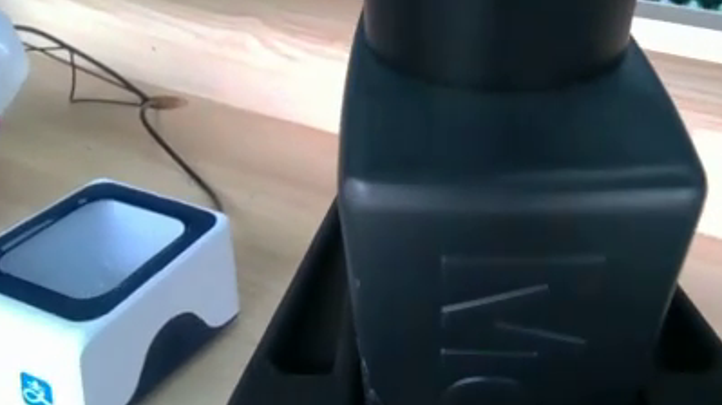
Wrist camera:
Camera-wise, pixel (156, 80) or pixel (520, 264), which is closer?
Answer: Pixel (520, 264).
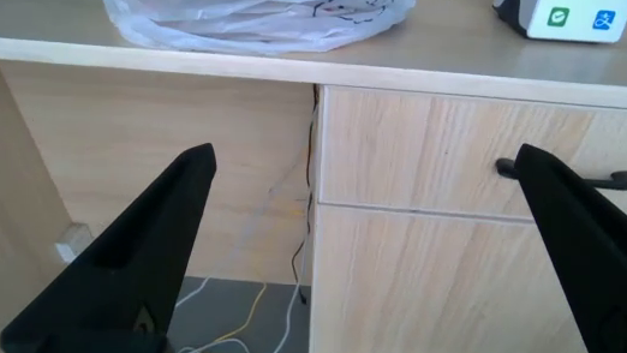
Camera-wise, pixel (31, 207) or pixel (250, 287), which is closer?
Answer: Pixel (31, 207).
